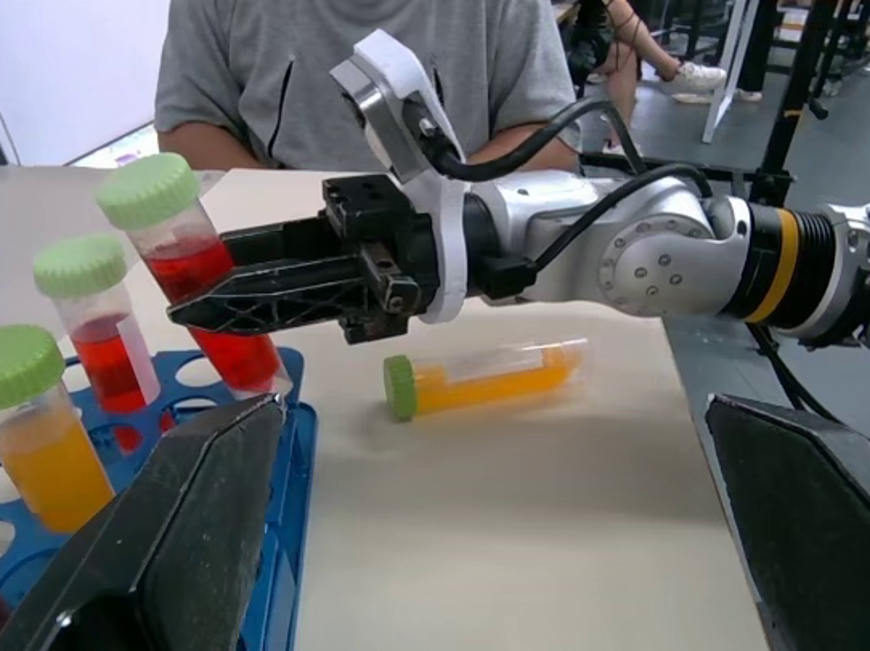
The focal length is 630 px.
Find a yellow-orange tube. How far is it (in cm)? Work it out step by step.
Location: (480, 377)
Edge pixels: (386, 389), (573, 373)
Span in the image = √((573 − 386)² + (389 − 373)²) = 188 px
True span ≈ 10.6 cm
Distance = focal length × true span ÷ span in the image = 630 × 10.6 ÷ 188 = 35.5 cm
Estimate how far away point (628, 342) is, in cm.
39.4
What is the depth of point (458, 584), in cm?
25.9
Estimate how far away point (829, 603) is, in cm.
7.1
